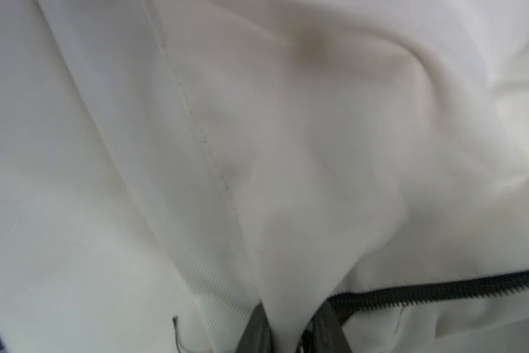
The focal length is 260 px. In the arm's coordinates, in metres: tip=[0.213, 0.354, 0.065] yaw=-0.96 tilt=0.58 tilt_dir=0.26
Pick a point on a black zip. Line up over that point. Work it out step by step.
Black zip: pixel (348, 303)
Going straight down, the gripper lands at: (293, 315)
Error right in the picture ≈ 0.023 m
Error up in the picture ≈ 0.002 m
Picture right, in the arm's axes = (cos(yaw), sin(yaw)) = (cos(-0.96), sin(-0.96)) = (0.574, -0.819)
Picture up, in the arm's axes = (-sin(yaw), cos(yaw)) = (0.819, 0.574)
Move = error right × picture right + error up × picture up = 0.023 × (0.574, -0.819) + 0.002 × (0.819, 0.574) = (0.015, -0.018) m
New position = tip + move = (0.213, 0.354) + (0.015, -0.018) = (0.228, 0.336) m
Length of the move = √(0.015² + (-0.018)²) = 0.023 m
Lined up before the move (within 0.02 m)? 0.023 ≥ 0.02, so no
